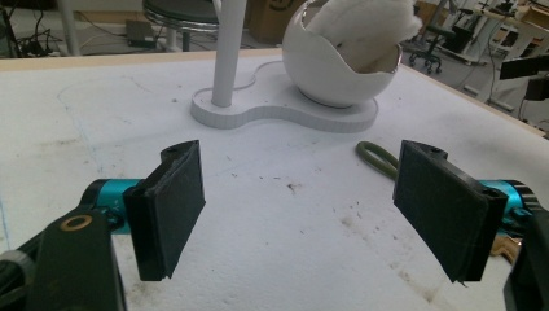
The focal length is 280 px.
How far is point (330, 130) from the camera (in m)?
0.317
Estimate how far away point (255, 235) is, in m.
0.188
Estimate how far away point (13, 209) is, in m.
0.163
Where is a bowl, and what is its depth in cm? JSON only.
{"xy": [339, 87], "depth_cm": 29.7}
